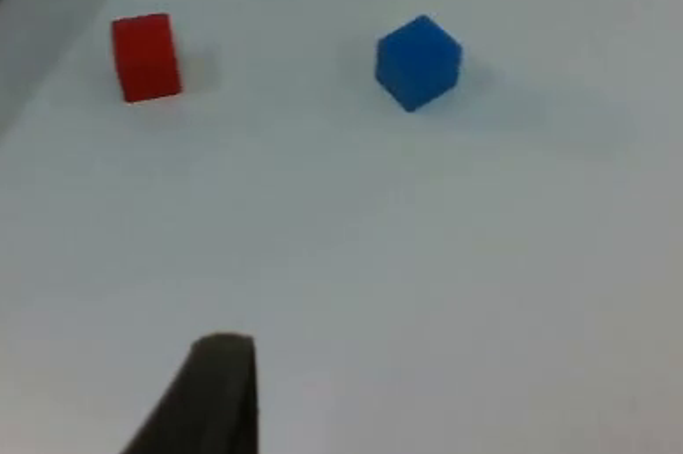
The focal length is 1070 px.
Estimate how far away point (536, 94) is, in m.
0.510
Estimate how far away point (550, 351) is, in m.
0.422
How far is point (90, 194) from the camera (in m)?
0.481
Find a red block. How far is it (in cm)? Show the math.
Position in the image: (145, 37)
Edge pixels: (138, 16), (152, 98)
Apparent size = √((152 − 138)² + (98 − 16)²) = 83 px
Actual size ≈ 3.9 cm
Depth = focal length × actual size ÷ apparent size = 1070 × 3.9 ÷ 83 = 50.3 cm
